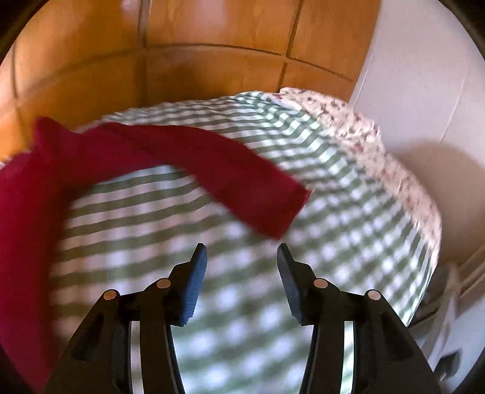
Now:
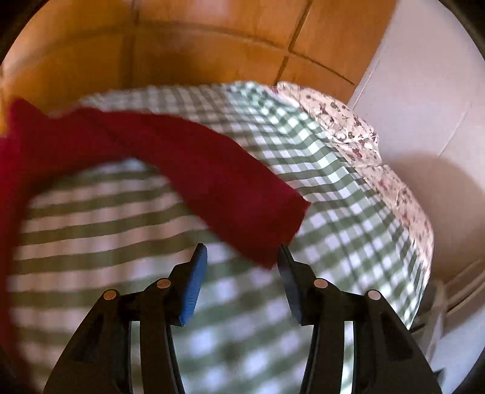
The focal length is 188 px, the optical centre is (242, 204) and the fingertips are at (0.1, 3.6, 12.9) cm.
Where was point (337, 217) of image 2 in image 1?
[337, 201]
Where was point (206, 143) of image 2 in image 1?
[220, 148]
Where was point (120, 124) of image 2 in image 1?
[144, 135]
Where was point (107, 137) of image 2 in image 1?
[133, 147]
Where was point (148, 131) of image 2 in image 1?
[169, 140]
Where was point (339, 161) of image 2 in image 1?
[338, 155]
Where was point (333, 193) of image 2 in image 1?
[333, 182]
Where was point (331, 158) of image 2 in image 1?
[331, 153]
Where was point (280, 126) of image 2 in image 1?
[284, 128]
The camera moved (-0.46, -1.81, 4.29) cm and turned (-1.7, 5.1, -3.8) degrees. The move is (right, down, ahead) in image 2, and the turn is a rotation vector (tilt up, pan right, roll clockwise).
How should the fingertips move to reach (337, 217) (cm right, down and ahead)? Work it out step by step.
Match in image 1: (337, 201)
Lens distortion: small
Corrected for the turn = (337, 201) rotated by (1.7, -5.1, 3.8) degrees = (317, 201)
Disparity in x = 317 - 337 = -20 px
Pixels from centre = 317 - 242 = 75 px
Depth = (focal length * move right - pixels from centre * move ahead) / disparity = (188 * (-0.46) - 75 * 4.29) / (-20) = (-86.48 - 321.75) / (-20) = -408.23 / (-20) = 20.4 cm
Right of the camera ≈ 11.4 cm
Down from the camera ≈ 1.6 cm
From the fingertips = (right, down, depth) - fingertips = (11.4, 1.6, 20.4) - (0.1, 3.6, 12.9) = (11.3, -2.0, 7.5) cm
Is that point where the fingertips would close? no
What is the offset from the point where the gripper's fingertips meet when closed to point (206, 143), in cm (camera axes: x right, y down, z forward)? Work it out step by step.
Match in image 1: (220, 148)
Lens distortion: small
Corrected for the turn = (220, 148) rotated by (1.7, -5.1, 3.8) degrees = (207, 139)
Disparity in y = 139 - 143 = -4 px, too small to triangulate
Depth by eye ≈ 20.7 cm
Right of the camera ≈ -4.2 cm
Down from the camera ≈ -7.0 cm
From the fingertips = (right, down, depth) - fingertips = (-4.2, -7.0, 20.7) - (0.1, 3.6, 12.9) = (-4.3, -10.6, 7.8) cm
Is that point where the fingertips would close? no
